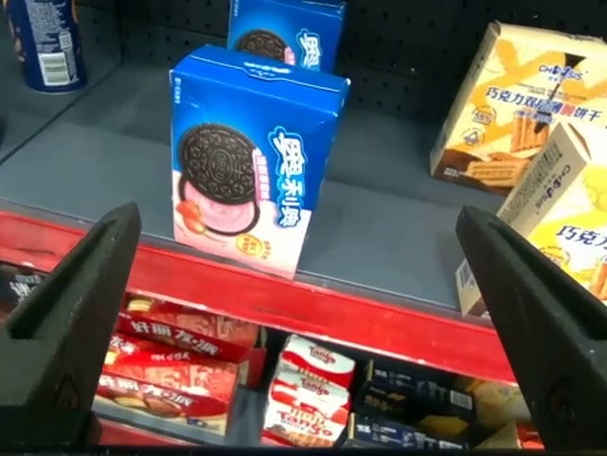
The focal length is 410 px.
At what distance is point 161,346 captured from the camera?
0.605m

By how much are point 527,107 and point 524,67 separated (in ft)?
0.125

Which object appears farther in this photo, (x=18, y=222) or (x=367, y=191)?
(x=367, y=191)

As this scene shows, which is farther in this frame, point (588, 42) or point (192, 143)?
point (588, 42)

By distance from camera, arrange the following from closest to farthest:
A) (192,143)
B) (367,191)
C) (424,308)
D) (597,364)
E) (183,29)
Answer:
(597,364)
(192,143)
(424,308)
(367,191)
(183,29)

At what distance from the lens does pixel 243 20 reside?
14.33 inches

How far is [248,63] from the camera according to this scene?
246 millimetres

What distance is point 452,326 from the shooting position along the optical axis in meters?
0.322

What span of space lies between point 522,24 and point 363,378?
1.722 feet

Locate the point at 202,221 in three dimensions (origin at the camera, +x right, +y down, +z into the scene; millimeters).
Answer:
(-73, -5, 292)

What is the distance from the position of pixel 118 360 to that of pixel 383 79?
532 millimetres

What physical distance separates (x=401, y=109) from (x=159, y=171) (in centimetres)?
33.6

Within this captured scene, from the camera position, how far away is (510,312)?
0.332ft

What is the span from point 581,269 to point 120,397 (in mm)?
614

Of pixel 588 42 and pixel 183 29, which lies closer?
pixel 588 42

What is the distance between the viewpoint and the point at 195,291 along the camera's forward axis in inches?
12.54

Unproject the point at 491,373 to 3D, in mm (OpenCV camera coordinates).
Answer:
(147, 114, 335)

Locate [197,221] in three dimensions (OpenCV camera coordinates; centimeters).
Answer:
(-7.7, -0.5, 29.4)

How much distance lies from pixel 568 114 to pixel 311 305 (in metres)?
0.296

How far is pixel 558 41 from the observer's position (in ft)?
1.184

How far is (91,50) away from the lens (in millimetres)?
521

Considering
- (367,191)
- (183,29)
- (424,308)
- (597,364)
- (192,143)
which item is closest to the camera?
(597,364)

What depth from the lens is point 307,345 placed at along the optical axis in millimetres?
621
